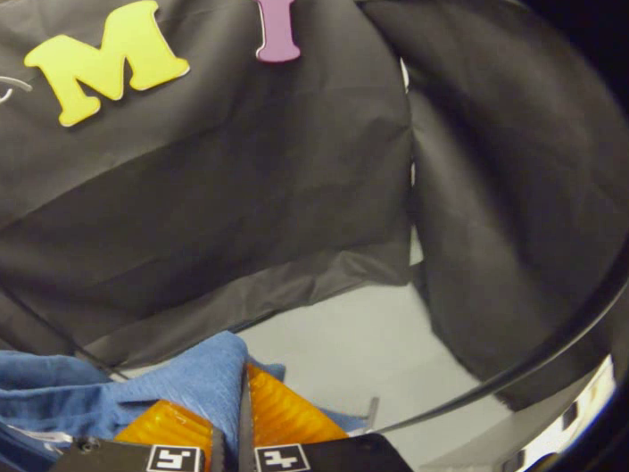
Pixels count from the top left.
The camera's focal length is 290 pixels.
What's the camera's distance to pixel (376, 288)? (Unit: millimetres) Its depth is about 1180 millimetres.
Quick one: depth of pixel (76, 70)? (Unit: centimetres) Close to 35.1 centimetres.
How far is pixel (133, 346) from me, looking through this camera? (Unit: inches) Estimated at 31.0 inches.
